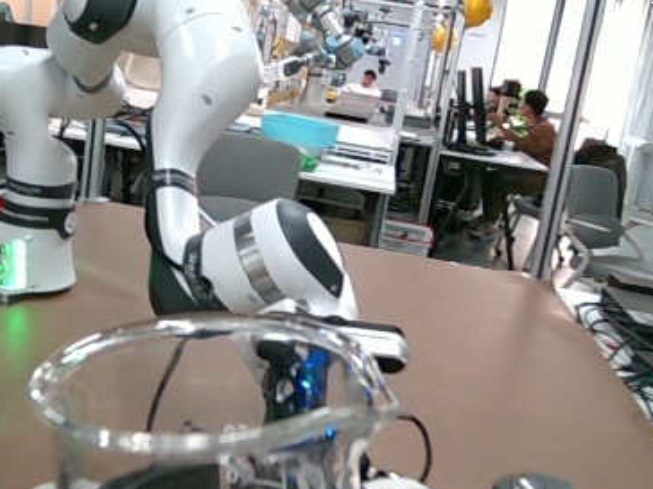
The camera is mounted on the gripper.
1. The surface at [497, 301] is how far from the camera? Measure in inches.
~59 in
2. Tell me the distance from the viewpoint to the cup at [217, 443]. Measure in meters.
~0.10 m
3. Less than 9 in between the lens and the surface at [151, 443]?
Yes
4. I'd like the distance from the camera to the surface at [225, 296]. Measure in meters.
~0.57 m
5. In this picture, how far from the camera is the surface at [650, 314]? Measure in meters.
~1.45 m
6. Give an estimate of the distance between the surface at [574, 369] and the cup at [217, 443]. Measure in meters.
~1.20 m
